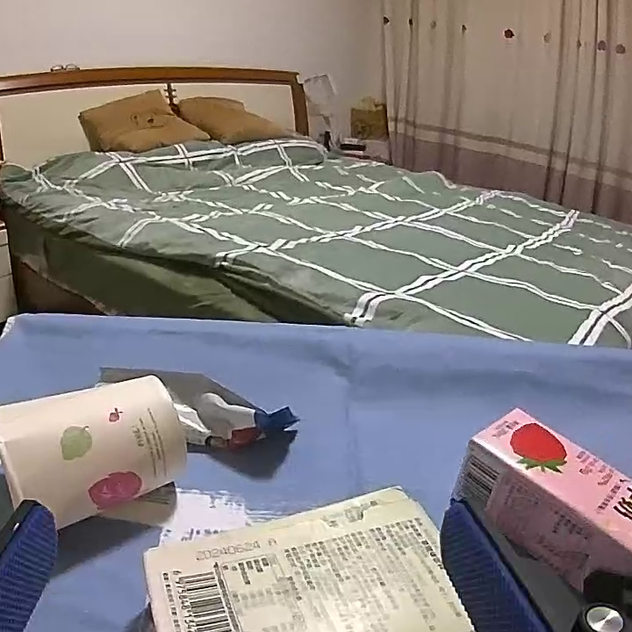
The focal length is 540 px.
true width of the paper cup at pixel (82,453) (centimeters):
6
